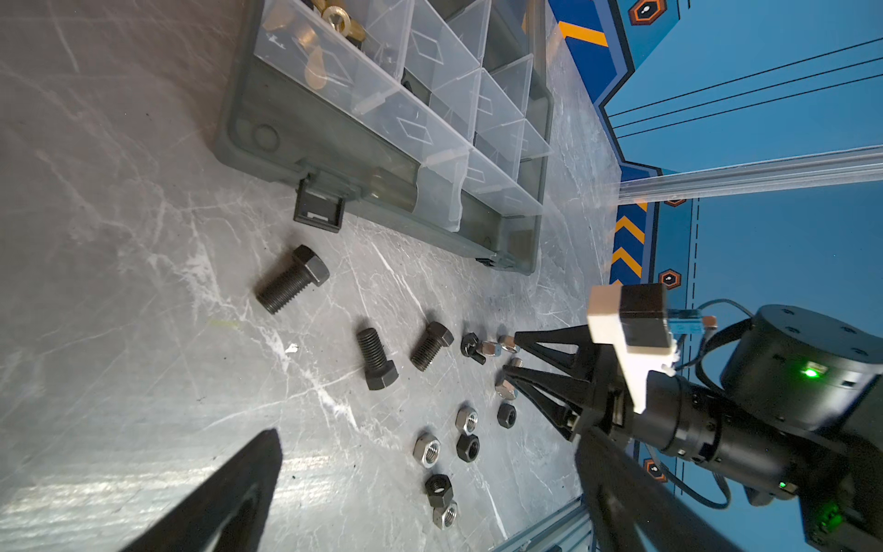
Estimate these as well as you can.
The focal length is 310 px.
- If we want the gripper closer to the latch, do we nudge it right or left?
- left
- Would the fingers be to the left of the screws in this picture?
- no
- Advancing 17 centimetres: do the gripper fingertips stop short of the latch?
- no
